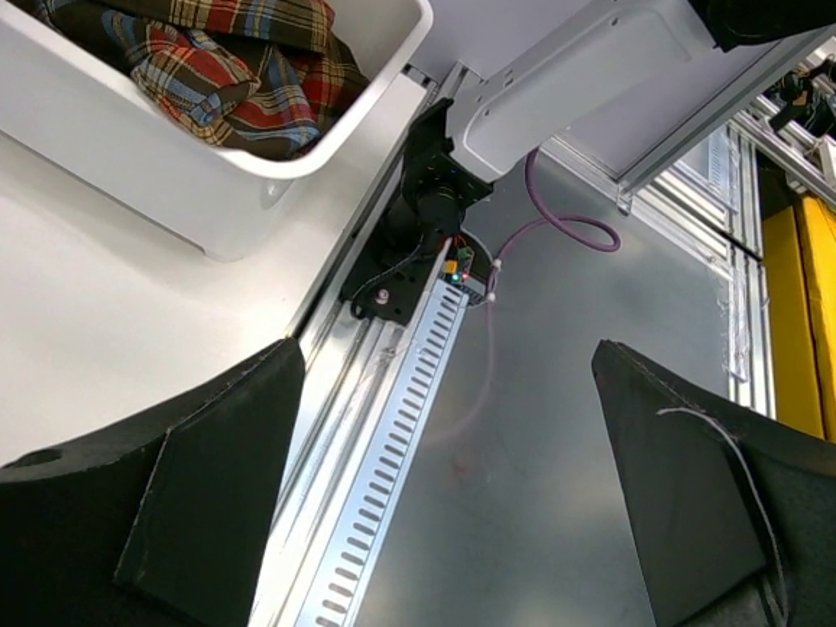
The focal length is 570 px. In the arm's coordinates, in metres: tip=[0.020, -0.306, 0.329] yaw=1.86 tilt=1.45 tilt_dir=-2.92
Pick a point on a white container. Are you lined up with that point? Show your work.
White container: at (62, 102)
Going straight down, the gripper lands at: (234, 530)
Error right in the picture ≈ -0.171 m
Error up in the picture ≈ 0.219 m
Picture right, in the arm's axes = (cos(yaw), sin(yaw)) = (cos(1.86), sin(1.86)) = (-0.285, 0.958)
Picture up, in the arm's axes = (-sin(yaw), cos(yaw)) = (-0.958, -0.285)
Move = error right · picture right + error up · picture up = -0.171 · (-0.285, 0.958) + 0.219 · (-0.958, -0.285) = (-0.161, -0.226) m
New position = tip + move = (0.020, -0.306) + (-0.161, -0.226) = (-0.141, -0.532) m
Distance to move = √((-0.161)² + (-0.226)²) = 0.277 m
Lined up (within 0.02 m)? 0.277 ≥ 0.02, so no
